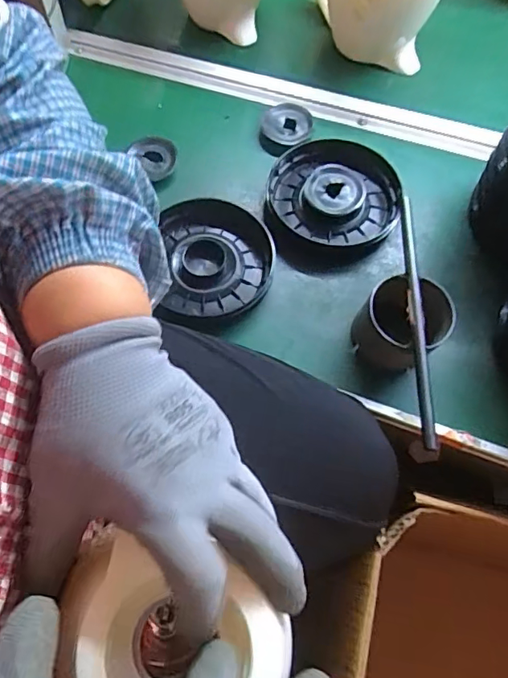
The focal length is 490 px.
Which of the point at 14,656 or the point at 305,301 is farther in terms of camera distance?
the point at 305,301

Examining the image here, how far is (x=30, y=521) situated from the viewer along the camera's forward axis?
221 mm

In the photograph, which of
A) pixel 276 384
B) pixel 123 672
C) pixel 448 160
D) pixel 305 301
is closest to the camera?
pixel 123 672

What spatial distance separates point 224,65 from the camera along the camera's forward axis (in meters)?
0.601

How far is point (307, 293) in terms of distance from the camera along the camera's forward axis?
524 millimetres

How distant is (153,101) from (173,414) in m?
0.498

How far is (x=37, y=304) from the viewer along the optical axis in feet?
0.750

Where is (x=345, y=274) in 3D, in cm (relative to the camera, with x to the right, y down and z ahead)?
(9.1, -6.6, 53.0)

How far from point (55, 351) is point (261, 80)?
50.1 centimetres

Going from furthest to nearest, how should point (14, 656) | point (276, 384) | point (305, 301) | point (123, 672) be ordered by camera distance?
1. point (305, 301)
2. point (276, 384)
3. point (123, 672)
4. point (14, 656)

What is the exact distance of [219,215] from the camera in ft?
1.705

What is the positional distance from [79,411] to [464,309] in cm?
42.6

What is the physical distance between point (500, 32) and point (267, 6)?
294 millimetres

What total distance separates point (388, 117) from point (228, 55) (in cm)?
20.5

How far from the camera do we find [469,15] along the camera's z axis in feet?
2.150

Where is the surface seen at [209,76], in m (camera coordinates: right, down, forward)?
(-0.058, -0.319, 0.603)

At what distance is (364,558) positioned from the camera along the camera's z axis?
457 mm

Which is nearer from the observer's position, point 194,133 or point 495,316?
point 495,316

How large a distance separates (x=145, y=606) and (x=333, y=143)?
1.615ft

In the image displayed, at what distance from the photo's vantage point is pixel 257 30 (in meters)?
0.639

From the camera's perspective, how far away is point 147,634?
236 millimetres

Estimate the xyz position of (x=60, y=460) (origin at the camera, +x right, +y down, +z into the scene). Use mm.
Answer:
(-87, 55, 212)

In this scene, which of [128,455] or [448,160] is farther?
[448,160]
